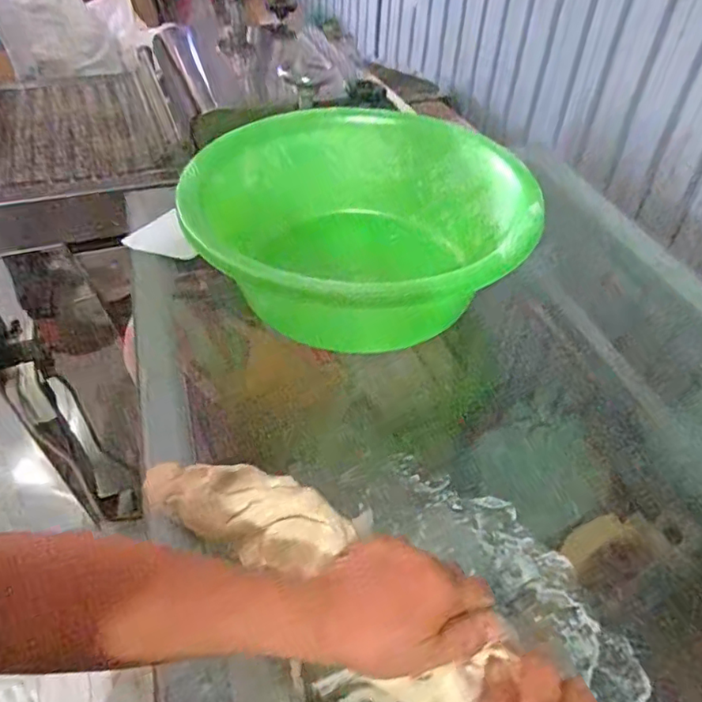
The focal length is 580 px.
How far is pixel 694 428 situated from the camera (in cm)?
96.6

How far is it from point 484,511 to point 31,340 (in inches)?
36.40

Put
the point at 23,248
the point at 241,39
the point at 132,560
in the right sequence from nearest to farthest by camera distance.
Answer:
the point at 132,560 → the point at 23,248 → the point at 241,39

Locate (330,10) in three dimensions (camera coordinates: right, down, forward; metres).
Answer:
(-0.090, -1.467, 2.483)

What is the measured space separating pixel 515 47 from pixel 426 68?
456 mm

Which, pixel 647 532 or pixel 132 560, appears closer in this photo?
pixel 132 560

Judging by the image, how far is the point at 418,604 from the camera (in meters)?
0.358

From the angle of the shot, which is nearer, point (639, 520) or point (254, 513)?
point (254, 513)

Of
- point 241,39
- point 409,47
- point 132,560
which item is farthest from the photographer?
point 409,47

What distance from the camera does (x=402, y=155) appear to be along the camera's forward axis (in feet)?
2.543

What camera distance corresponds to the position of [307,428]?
1221mm

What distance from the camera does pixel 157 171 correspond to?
896 millimetres

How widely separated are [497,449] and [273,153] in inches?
29.34

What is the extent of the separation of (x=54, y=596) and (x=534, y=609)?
331 mm

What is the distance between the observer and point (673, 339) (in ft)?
3.332

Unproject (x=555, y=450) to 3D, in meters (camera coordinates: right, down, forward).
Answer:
(0.395, 0.192, 1.114)

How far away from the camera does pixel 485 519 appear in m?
0.486

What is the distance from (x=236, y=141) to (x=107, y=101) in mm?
505

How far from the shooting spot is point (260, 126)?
0.711 m

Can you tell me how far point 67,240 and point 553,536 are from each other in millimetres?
969

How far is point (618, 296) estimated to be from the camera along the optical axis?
1104 millimetres

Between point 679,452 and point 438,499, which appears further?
point 679,452

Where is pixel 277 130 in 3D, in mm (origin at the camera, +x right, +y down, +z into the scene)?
(-92, -275, 720)
